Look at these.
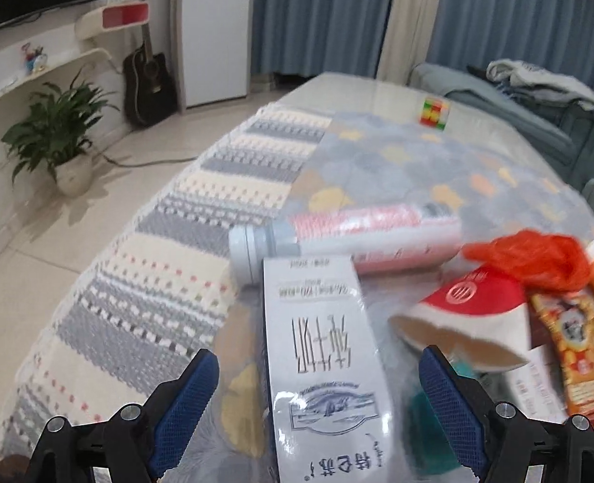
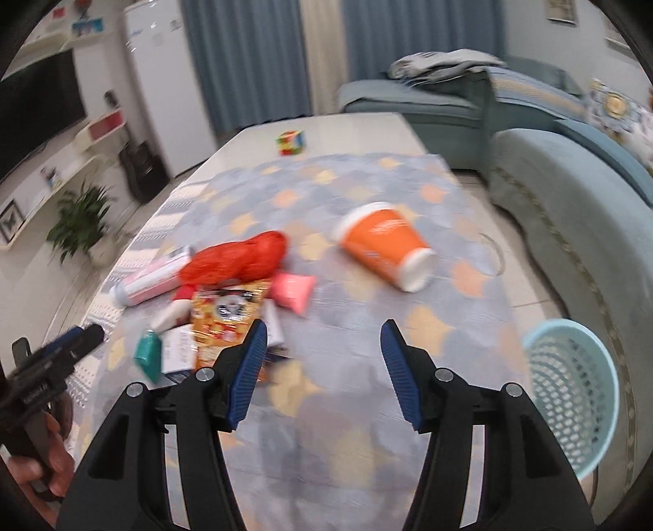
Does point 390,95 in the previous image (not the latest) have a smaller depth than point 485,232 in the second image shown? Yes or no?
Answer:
yes
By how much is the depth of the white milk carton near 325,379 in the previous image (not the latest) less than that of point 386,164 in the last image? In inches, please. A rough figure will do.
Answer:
15 in
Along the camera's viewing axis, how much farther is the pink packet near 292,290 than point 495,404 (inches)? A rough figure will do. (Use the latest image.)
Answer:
9 in
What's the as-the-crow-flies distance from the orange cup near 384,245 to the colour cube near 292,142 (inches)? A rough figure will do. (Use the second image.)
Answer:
19 in
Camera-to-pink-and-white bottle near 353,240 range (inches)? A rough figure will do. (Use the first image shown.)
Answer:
8 in
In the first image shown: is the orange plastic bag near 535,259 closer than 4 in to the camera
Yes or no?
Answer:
no
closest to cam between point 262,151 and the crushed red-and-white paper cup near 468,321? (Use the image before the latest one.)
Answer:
the crushed red-and-white paper cup near 468,321
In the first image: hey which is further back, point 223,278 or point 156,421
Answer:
point 223,278
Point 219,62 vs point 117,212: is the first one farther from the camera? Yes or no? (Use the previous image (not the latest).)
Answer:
yes
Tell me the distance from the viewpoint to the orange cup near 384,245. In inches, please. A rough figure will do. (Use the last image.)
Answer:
11 in
